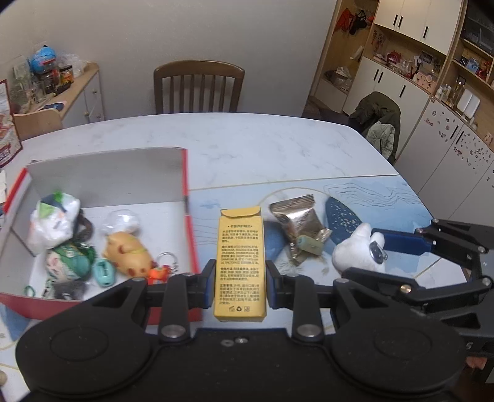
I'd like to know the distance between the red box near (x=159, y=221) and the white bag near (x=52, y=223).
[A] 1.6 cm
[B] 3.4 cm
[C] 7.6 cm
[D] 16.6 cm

[D]

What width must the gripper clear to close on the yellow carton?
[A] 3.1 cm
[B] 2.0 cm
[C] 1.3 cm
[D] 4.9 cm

[A]

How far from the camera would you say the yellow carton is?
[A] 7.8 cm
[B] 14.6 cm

[B]

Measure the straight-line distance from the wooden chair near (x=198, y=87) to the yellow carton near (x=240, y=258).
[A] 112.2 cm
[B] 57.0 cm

[A]

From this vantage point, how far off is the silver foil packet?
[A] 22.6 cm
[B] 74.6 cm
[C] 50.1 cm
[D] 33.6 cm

[D]

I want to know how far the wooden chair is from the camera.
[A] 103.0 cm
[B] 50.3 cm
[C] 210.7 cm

[A]

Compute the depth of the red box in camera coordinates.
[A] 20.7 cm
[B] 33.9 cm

[B]

